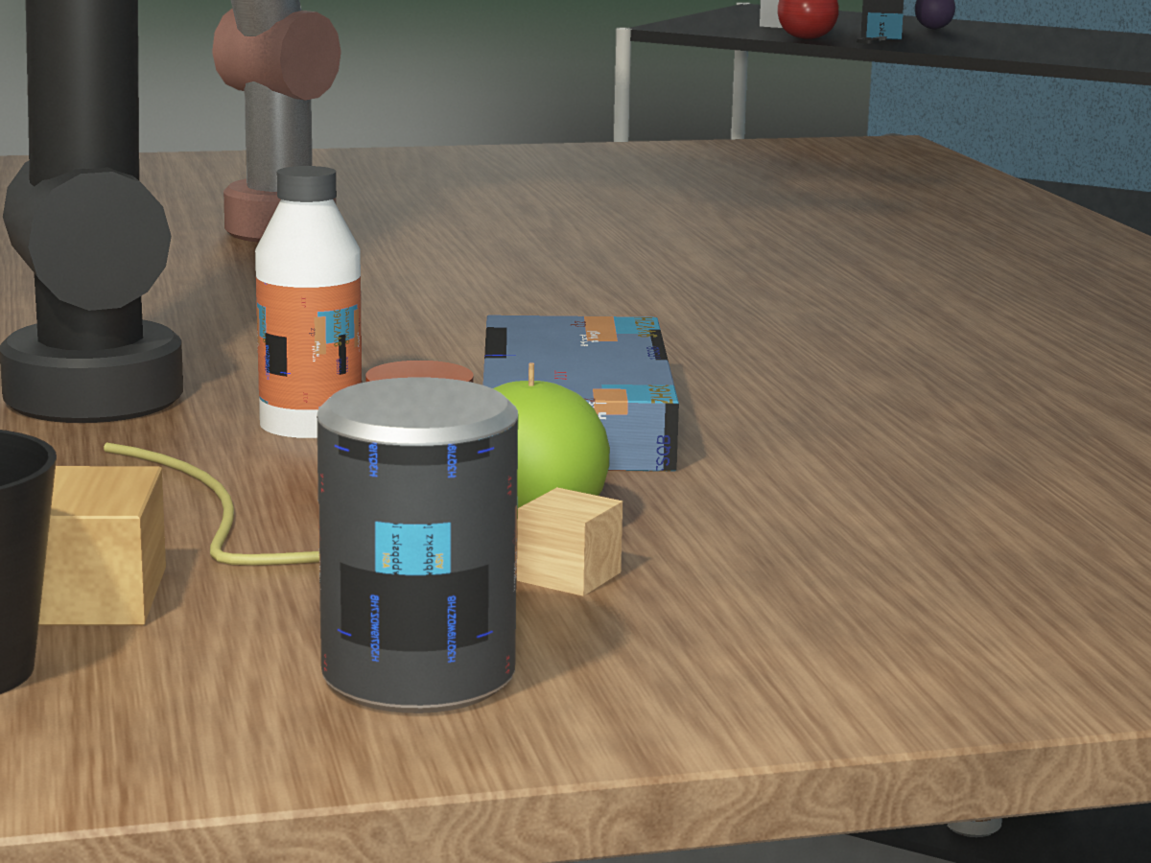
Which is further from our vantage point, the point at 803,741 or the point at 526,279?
the point at 526,279

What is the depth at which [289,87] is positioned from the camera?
1511mm

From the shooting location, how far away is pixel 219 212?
1.645 metres

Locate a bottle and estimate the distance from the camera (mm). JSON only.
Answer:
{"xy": [306, 303], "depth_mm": 1086}

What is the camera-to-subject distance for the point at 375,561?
0.772 metres

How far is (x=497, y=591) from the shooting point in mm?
790

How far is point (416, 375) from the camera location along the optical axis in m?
1.117

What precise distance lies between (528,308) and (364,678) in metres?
0.615

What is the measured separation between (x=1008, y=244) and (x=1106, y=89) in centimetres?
334.4

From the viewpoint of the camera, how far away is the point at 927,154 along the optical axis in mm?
1949

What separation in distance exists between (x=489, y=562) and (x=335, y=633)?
2.53 inches

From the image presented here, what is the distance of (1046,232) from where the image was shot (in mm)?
1633

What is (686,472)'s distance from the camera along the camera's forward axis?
1066mm

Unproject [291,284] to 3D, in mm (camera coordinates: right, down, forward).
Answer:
(-144, -74, 1084)

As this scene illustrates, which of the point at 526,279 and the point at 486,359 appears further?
the point at 526,279

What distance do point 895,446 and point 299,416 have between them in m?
0.308

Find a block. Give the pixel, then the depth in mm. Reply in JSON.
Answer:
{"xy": [569, 541], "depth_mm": 902}

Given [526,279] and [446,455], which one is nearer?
[446,455]

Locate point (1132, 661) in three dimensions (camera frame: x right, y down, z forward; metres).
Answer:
(0.221, 0.091, 0.851)
